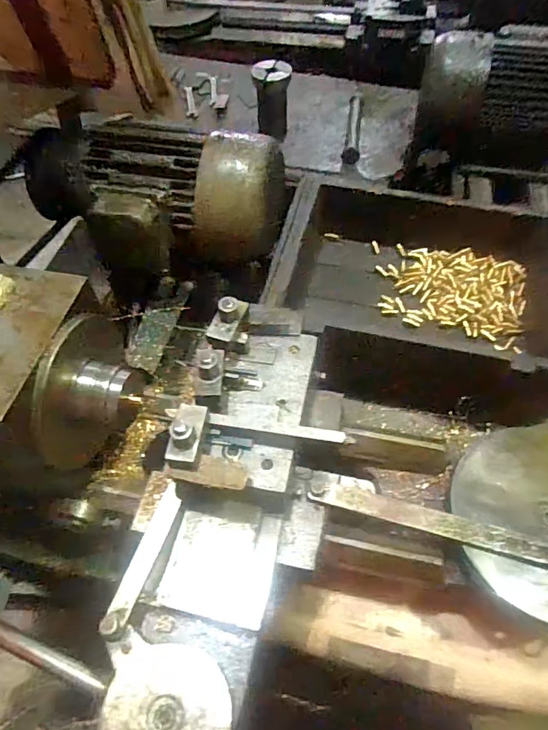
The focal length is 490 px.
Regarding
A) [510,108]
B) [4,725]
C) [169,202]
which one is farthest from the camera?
[4,725]

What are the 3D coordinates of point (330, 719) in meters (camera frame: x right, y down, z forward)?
(0.075, 0.469, 0.643)

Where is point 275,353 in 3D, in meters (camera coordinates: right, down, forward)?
(0.002, -0.012, 0.519)

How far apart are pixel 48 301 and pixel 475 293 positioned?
61.2 centimetres

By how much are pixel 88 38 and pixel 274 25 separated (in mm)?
634

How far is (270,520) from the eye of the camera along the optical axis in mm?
471

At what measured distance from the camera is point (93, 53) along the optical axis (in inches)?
27.59

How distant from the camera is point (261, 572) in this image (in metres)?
0.446

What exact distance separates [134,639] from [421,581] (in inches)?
11.98

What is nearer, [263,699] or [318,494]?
[318,494]

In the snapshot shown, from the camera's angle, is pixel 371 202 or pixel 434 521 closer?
pixel 434 521

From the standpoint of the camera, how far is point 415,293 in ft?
2.550

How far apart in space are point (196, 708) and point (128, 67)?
0.797 meters

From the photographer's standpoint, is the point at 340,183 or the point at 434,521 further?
the point at 340,183

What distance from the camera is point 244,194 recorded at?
2.016 ft

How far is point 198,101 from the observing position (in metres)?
0.972

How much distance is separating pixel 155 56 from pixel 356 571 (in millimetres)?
750

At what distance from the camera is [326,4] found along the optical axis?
43.37 inches

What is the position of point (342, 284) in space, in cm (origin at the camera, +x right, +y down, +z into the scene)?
(11.4, -13.5, 80.9)

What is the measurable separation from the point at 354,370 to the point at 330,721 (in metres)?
0.473

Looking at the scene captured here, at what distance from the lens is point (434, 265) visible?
80.5 cm

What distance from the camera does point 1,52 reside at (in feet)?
2.437

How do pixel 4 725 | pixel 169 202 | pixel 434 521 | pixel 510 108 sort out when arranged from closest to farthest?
pixel 434 521 < pixel 169 202 < pixel 510 108 < pixel 4 725
